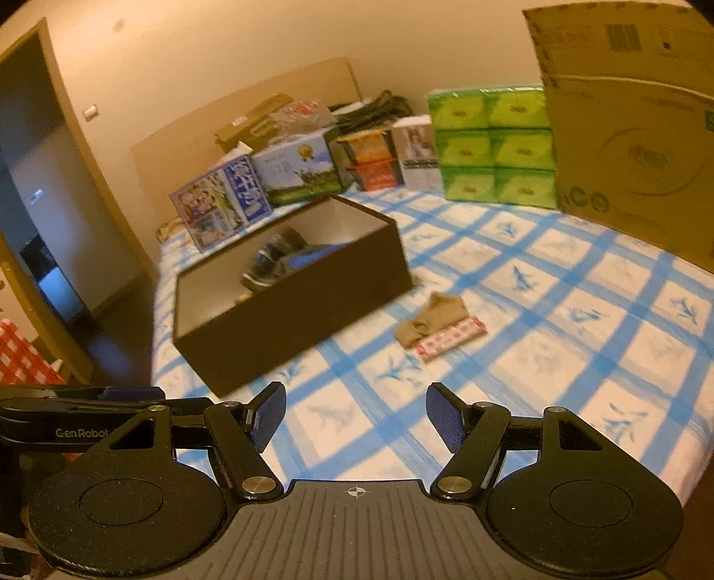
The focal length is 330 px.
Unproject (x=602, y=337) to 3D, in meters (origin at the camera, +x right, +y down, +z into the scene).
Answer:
(0.295, 0.034, 0.319)

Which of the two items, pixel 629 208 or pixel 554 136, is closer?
pixel 629 208

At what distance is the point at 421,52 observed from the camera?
1163 millimetres

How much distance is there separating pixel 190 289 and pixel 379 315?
14.58 inches

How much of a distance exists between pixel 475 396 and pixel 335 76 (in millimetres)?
1988

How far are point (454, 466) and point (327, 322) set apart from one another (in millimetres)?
410

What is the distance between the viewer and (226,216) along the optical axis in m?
0.99

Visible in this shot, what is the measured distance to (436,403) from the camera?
0.12m

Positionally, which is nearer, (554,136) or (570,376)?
(570,376)

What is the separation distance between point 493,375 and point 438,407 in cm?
25.6

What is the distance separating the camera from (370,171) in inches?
35.15

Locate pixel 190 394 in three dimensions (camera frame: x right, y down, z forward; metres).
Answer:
(-0.262, 0.137, 0.471)

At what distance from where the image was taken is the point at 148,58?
1.13 metres

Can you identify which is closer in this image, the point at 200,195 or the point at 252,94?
the point at 200,195

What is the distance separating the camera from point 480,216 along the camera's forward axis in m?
0.62

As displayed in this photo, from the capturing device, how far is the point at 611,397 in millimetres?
261

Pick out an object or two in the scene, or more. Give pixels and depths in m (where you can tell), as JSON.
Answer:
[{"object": "doorway", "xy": [49, 232]}, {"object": "small pink patterned packet", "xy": [451, 337], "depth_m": 0.392}, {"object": "tan sock", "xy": [429, 319], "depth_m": 0.420}, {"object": "dark brown box", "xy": [290, 312], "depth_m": 0.436}]

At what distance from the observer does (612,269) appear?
15.31 inches
